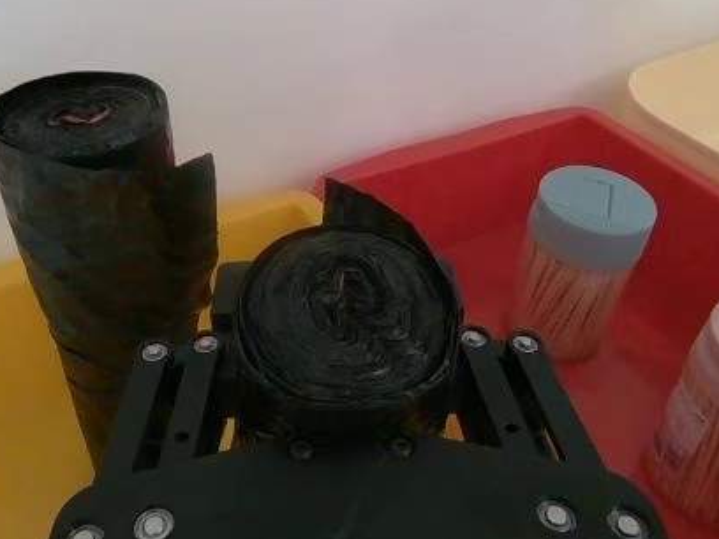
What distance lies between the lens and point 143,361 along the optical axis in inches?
5.83

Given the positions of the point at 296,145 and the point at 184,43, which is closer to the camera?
the point at 184,43

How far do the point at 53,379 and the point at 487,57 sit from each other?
26.7cm

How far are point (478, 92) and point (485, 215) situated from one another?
0.07 metres

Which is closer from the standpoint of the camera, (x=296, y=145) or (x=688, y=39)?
(x=296, y=145)

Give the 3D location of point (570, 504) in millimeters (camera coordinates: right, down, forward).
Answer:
(36, 41, 126)

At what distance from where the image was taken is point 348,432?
13.5cm

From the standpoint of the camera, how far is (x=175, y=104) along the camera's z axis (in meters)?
0.28

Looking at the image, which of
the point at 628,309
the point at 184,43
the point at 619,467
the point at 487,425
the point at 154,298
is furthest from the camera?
the point at 628,309

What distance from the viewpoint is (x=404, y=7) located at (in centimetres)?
31.2

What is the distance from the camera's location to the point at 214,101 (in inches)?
11.20

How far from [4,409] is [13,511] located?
1.89 inches

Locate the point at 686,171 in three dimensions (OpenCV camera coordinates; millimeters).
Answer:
(165, -50, 359)

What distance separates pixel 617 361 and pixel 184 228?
25.0 cm

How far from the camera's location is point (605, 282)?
1.027 feet

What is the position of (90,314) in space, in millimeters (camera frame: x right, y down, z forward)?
(-76, 13, 193)

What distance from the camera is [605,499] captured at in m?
0.13

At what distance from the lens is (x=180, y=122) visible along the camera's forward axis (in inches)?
11.20

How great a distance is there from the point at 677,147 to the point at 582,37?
0.08 meters

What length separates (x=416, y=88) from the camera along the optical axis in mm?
348

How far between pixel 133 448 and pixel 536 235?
22.8 cm

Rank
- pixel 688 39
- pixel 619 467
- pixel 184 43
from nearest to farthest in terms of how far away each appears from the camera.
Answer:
pixel 184 43
pixel 619 467
pixel 688 39
